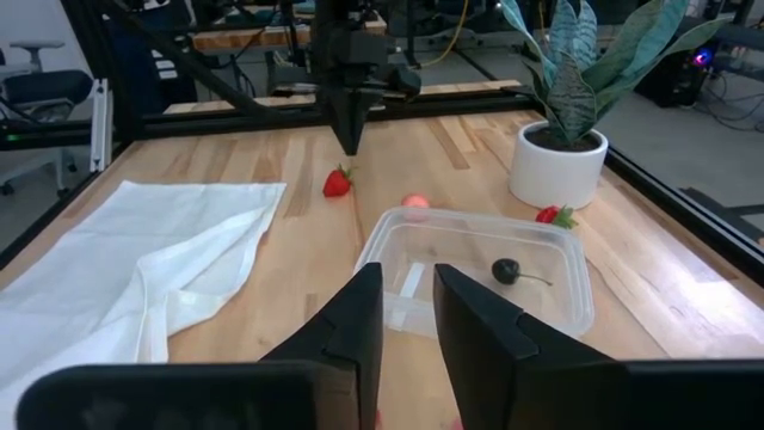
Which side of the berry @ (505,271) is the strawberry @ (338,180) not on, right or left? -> Right
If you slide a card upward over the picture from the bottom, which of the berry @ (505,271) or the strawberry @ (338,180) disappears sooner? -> The berry
